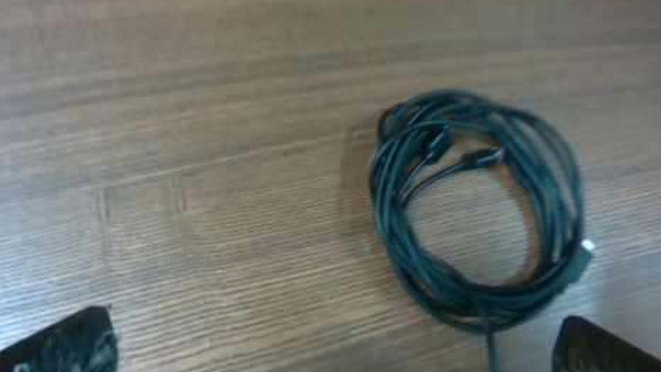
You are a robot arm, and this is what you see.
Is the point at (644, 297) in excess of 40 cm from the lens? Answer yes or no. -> No
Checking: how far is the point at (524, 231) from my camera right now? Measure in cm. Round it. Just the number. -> 27
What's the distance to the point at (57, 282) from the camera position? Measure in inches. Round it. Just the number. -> 8
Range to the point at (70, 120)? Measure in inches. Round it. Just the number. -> 9
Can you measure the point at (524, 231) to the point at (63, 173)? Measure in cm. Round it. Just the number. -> 25
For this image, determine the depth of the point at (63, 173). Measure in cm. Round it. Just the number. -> 23
